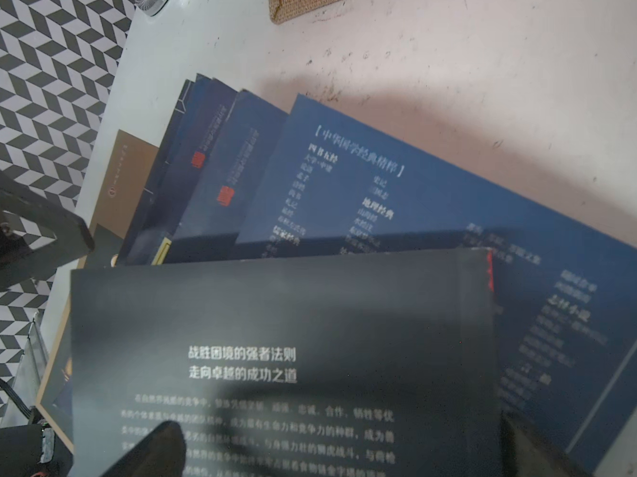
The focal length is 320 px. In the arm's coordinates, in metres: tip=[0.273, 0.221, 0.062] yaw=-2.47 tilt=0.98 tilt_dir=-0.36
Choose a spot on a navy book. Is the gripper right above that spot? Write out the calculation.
Navy book: pixel (146, 249)
Where the gripper would land: (309, 432)
Error right in the image ≈ -0.103 m
Error up in the image ≈ 0.072 m
Image right, in the arm's axes = (cos(yaw), sin(yaw)) = (cos(-2.47), sin(-2.47)) = (-0.783, -0.622)
Image up, in the arm's axes = (-sin(yaw), cos(yaw)) = (0.622, -0.783)
Move = error right × image right + error up × image up = -0.103 × (-0.783, -0.622) + 0.072 × (0.622, -0.783) = (0.125, 0.008) m
Target = tip + move = (0.273, 0.221) + (0.125, 0.008) = (0.398, 0.229) m
Distance to move = √(0.125² + 0.008²) = 0.125 m
Lined up (within 0.02 m)? 0.125 ≥ 0.02, so no
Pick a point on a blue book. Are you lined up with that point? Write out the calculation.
Blue book: pixel (203, 239)
Where the gripper would land: (309, 432)
Error right in the image ≈ -0.046 m
Error up in the image ≈ 0.064 m
Image right, in the arm's axes = (cos(yaw), sin(yaw)) = (cos(-2.47), sin(-2.47)) = (-0.783, -0.622)
Image up, in the arm's axes = (-sin(yaw), cos(yaw)) = (0.622, -0.783)
Move = error right × image right + error up × image up = -0.046 × (-0.783, -0.622) + 0.064 × (0.622, -0.783) = (0.076, -0.022) m
Target = tip + move = (0.273, 0.221) + (0.076, -0.022) = (0.349, 0.199) m
Distance to move = √(0.076² + (-0.022)²) = 0.079 m
Lined up (within 0.02 m)? 0.079 ≥ 0.02, so no
